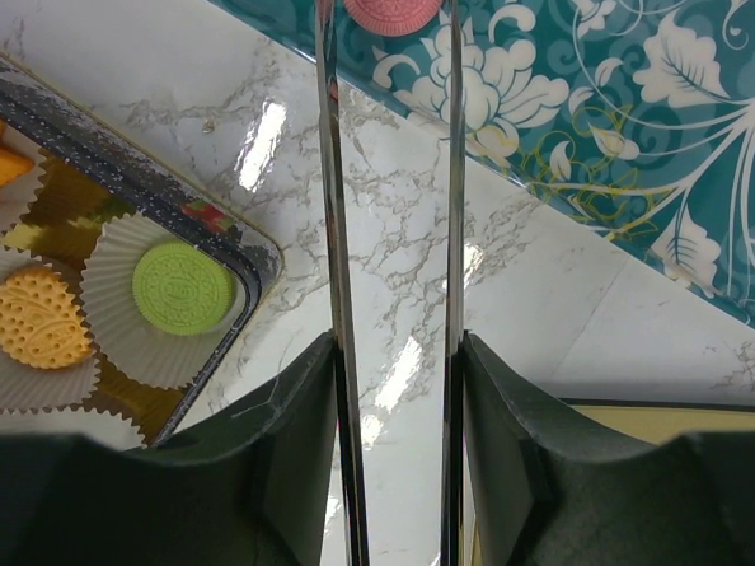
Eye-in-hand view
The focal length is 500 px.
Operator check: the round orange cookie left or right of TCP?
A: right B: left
B: left

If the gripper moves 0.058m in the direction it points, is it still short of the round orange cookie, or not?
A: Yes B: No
B: No

